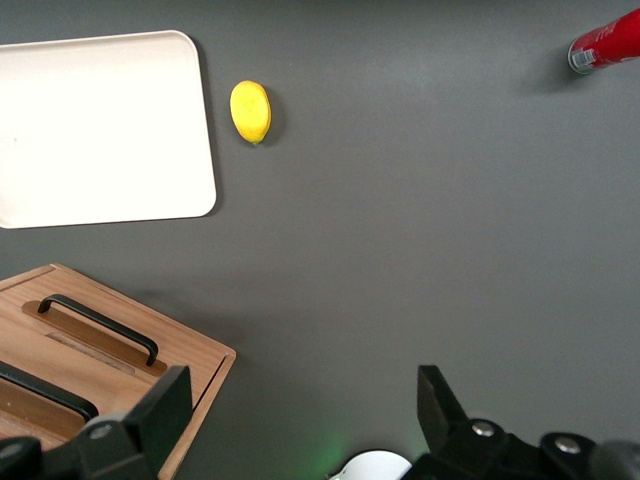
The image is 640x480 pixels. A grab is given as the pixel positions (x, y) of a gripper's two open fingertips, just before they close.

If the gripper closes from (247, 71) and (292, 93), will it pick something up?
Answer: No

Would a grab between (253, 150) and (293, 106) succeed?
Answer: No

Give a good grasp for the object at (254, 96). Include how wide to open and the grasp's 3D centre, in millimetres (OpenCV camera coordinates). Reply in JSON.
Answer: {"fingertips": [[230, 118], [278, 107]], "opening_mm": 73, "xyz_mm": [-103, -187, 563]}

